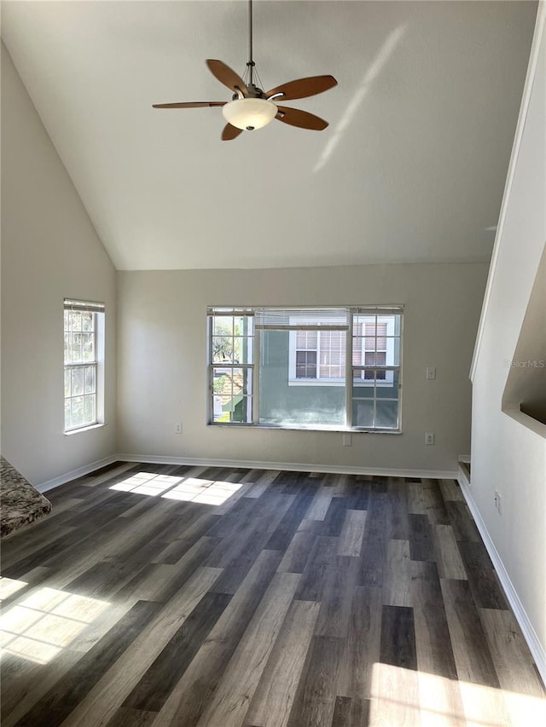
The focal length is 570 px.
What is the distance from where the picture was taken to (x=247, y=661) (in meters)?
2.61

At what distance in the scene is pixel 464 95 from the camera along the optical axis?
413 centimetres

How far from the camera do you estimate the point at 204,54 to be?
4.16 meters

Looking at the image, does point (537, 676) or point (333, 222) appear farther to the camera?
point (333, 222)

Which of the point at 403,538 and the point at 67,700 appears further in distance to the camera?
the point at 403,538

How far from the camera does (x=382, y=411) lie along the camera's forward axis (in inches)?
241

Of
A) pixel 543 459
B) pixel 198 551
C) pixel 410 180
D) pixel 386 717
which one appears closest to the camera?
pixel 386 717

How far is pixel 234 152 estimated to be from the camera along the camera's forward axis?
16.1 feet

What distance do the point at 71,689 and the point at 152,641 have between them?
0.46m

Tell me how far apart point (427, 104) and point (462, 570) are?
3287mm

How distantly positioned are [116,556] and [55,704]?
5.02 feet

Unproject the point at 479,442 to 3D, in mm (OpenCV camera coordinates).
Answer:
(1622, 625, 4523)

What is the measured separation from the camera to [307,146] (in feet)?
15.5

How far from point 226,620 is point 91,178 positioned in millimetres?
4233

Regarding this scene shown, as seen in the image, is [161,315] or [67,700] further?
[161,315]

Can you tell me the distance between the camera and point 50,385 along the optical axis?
5.30 meters

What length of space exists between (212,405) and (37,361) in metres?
2.07

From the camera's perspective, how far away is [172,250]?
617cm

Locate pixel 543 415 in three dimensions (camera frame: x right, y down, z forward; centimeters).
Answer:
(194, 37, 411)

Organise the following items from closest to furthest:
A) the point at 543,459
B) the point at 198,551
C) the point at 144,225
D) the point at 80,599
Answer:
the point at 543,459, the point at 80,599, the point at 198,551, the point at 144,225

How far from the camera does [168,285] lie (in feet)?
21.3

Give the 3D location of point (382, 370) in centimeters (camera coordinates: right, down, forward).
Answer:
(116, 7, 610)

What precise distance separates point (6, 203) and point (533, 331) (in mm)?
4028
